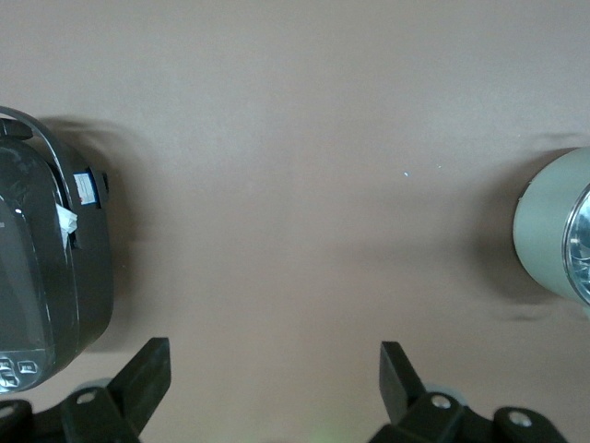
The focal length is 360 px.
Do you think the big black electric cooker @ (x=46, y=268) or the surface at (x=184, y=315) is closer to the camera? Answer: The big black electric cooker @ (x=46, y=268)
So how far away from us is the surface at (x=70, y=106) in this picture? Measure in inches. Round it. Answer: 23 in
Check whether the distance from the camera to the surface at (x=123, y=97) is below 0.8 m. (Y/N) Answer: Y
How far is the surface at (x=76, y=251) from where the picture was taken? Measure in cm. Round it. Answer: 48 cm
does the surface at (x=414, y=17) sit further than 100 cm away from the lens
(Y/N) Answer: N
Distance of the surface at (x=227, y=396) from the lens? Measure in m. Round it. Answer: 0.67 m
